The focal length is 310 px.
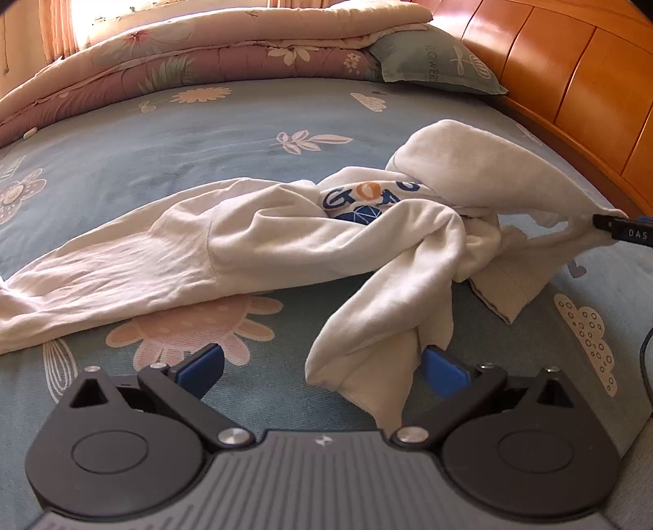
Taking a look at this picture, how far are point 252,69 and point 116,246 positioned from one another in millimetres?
679

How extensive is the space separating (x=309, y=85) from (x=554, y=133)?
2.233 ft

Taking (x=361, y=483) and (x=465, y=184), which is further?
(x=465, y=184)

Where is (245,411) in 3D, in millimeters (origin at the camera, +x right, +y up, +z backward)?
(-48, -85, -171)

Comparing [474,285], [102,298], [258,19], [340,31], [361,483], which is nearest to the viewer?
[361,483]

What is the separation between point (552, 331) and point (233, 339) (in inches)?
11.20

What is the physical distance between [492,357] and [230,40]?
2.960 feet

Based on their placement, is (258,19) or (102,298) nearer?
(102,298)

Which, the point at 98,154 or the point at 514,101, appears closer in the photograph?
the point at 98,154

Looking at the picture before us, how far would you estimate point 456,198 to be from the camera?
158 millimetres

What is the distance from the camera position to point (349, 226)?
0.549 feet

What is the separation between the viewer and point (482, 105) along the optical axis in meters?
0.756

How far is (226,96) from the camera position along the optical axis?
1.881 feet

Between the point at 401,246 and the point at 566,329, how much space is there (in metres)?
0.231

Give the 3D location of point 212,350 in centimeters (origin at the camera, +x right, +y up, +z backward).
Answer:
(-5.1, -3.5, -13.1)

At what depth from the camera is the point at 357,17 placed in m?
0.643

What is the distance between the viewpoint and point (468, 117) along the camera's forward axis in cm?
62.2

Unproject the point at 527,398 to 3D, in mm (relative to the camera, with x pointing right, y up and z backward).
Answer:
(56, -34, -65)

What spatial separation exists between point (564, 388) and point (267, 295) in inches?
7.95

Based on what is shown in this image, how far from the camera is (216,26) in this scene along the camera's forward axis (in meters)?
0.567

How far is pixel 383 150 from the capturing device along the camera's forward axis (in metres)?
0.420

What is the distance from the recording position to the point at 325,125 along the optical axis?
46.3 cm

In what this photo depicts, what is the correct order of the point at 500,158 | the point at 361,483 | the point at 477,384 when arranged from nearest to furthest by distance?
1. the point at 361,483
2. the point at 477,384
3. the point at 500,158
